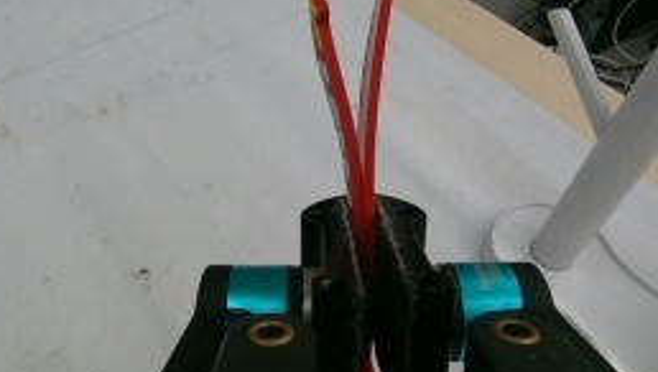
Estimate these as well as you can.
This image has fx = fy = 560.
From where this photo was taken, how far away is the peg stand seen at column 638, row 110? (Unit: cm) It's roughly 19 centimetres from the lens.
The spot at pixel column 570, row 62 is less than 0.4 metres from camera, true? Yep.
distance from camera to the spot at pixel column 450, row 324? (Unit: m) Roughly 0.08 metres.
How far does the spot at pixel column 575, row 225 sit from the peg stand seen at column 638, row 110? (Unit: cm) roughly 6 centimetres
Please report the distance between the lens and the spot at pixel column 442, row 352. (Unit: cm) 8 centimetres, roughly.
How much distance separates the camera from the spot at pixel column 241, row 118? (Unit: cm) Depth: 32 centimetres.
